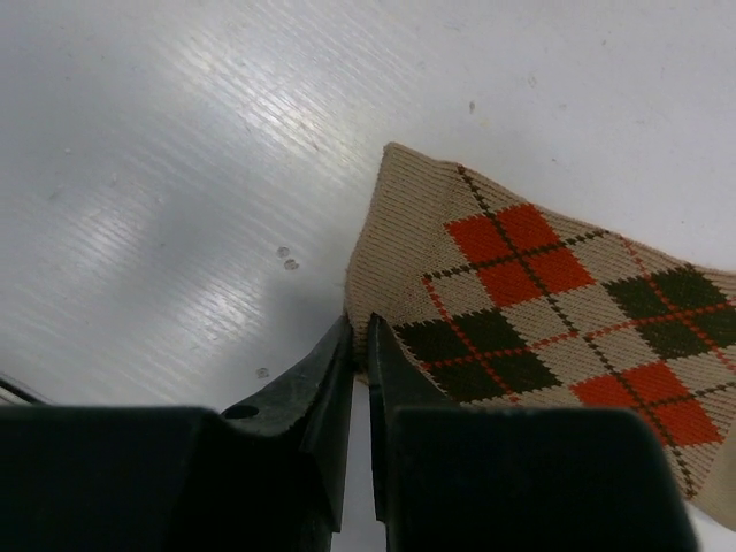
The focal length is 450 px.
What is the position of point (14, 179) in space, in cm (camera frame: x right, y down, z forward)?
(-12.1, -3.1, 14.9)

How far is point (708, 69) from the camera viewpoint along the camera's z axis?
0.563ft

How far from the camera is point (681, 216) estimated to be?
174 mm

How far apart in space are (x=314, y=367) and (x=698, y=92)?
7.04 inches

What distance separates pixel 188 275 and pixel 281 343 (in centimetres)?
4.0

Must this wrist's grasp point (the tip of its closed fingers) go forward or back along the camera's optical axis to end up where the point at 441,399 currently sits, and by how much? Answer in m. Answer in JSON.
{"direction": "back", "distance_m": 0.065}

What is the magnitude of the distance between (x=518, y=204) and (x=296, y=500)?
127 millimetres

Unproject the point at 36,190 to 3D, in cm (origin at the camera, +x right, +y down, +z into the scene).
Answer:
(-11.4, -2.8, 15.0)

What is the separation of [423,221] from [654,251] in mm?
87

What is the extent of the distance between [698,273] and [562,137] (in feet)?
0.234

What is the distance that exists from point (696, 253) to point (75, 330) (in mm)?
231

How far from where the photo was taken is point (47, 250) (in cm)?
15.1

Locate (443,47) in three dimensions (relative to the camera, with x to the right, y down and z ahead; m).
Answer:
(0.024, -0.081, 0.161)

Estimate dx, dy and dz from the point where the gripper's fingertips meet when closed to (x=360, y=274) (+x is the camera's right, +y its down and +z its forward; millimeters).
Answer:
(-1, -18, 10)

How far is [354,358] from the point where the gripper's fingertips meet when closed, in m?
0.012

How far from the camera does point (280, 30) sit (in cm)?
15.5

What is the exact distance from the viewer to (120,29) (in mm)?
149

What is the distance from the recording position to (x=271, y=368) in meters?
0.161

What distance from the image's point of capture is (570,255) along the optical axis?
16.2cm

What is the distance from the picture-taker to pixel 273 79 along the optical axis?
15.5 cm

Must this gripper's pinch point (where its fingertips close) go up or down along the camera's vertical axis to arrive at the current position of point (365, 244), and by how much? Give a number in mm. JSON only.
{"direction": "up", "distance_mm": 29}

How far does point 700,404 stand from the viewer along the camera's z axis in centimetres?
16.7
